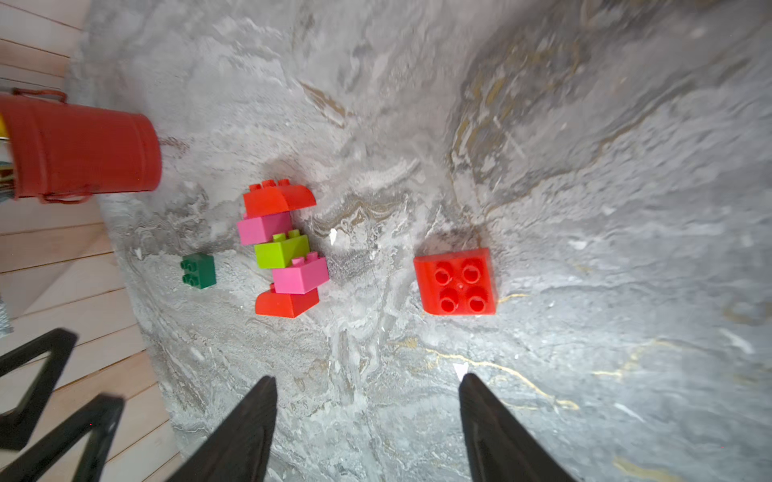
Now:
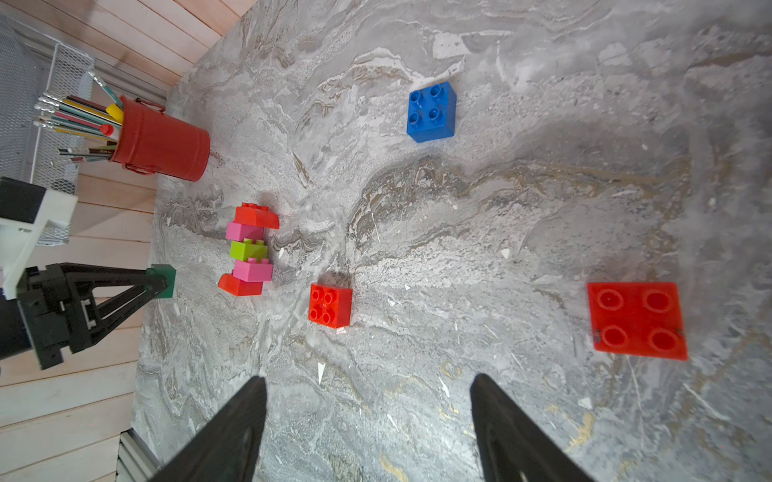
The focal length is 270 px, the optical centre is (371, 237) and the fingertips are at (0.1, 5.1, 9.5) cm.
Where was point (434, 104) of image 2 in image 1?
out of view
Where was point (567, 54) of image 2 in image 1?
out of view
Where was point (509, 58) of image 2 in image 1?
out of view
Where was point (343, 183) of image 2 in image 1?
[416, 92]
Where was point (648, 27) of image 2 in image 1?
out of view
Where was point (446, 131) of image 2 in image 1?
out of view
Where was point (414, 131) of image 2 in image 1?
out of view
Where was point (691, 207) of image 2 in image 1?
out of view
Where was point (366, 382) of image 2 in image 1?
[558, 369]
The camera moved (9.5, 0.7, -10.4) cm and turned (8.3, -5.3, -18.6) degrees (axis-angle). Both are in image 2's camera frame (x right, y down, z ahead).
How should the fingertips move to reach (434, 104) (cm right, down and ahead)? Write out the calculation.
In image 1: out of view, so can't triangulate
Depth: about 20.5 cm
Right of the camera: about 4.8 cm
Down from the camera: about -9.4 cm
From the fingertips = (right, down, depth) - fingertips = (4.8, -9.4, 20.5) - (0.1, 5.1, 9.5) = (4.7, -14.5, 11.0) cm
Would closing now pinch that exact spot? no
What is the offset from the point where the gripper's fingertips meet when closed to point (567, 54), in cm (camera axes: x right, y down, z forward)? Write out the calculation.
In image 1: out of view, so can't triangulate
Depth: about 17.3 cm
Right of the camera: about 12.6 cm
Down from the camera: about -11.0 cm
From the fingertips = (right, down, depth) - fingertips = (12.6, -11.0, 17.3) - (0.1, 5.1, 9.5) = (12.5, -16.1, 7.8) cm
Would closing now pinch that exact spot? no
